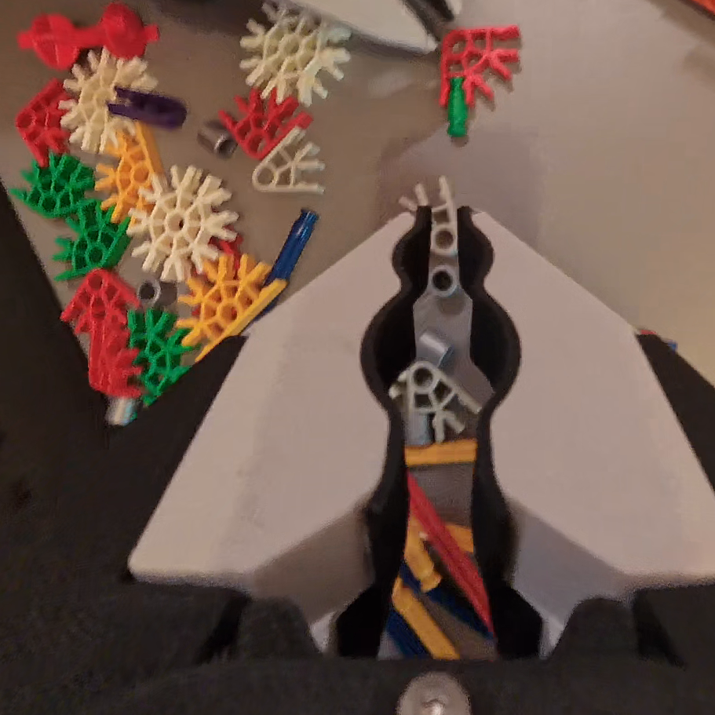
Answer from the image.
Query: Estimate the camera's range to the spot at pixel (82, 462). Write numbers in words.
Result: Two hundred twenty-six millimetres
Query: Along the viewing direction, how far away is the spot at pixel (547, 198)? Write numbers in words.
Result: One hundred seventy-nine millimetres
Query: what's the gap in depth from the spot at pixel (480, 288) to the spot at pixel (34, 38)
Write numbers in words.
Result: One hundred twenty-three millimetres
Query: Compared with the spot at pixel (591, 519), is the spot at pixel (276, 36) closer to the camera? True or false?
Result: False
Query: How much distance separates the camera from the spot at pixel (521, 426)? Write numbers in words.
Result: Seventy-nine millimetres
